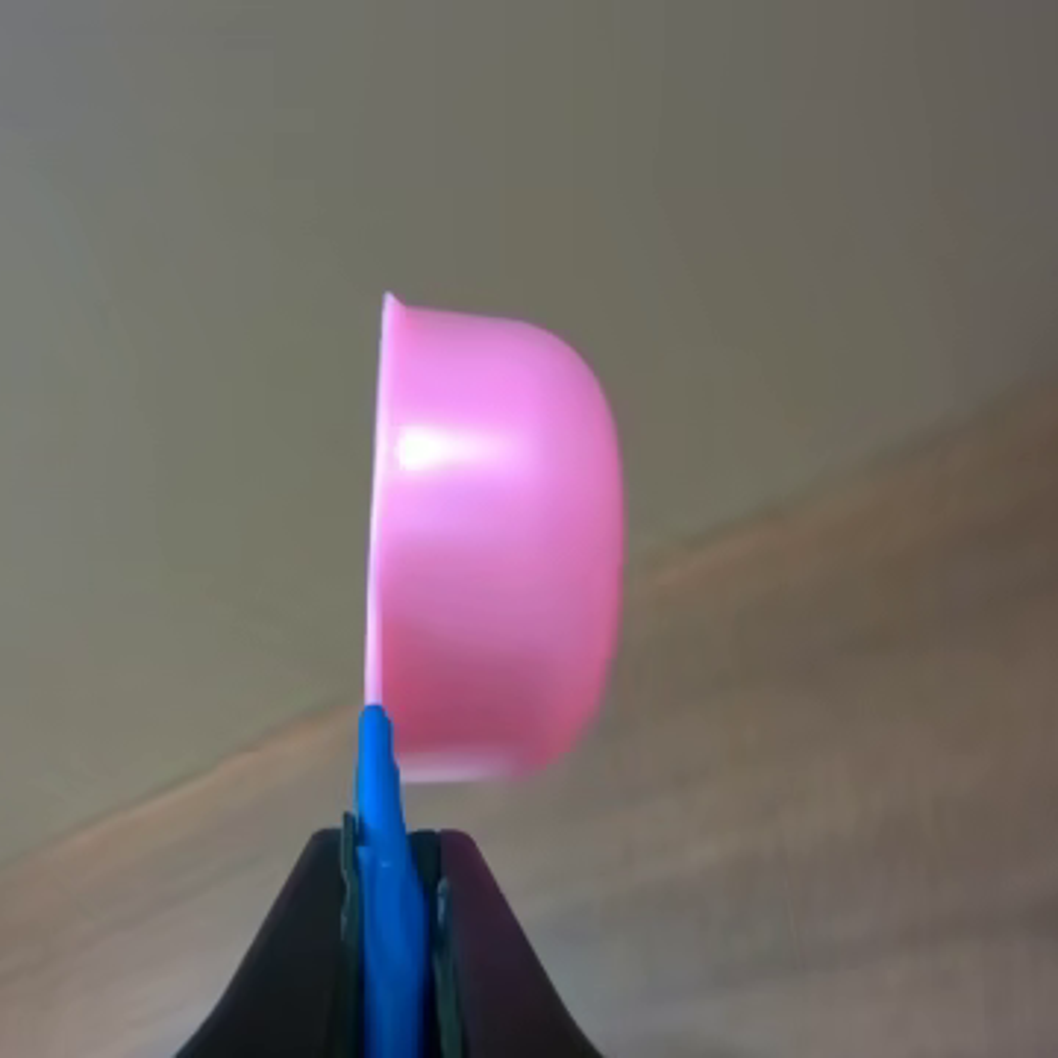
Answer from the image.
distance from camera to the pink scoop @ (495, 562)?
Approx. 11.5 centimeters.
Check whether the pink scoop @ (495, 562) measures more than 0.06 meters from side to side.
Nope.
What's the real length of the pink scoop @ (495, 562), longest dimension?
Approx. 6.2 centimeters.
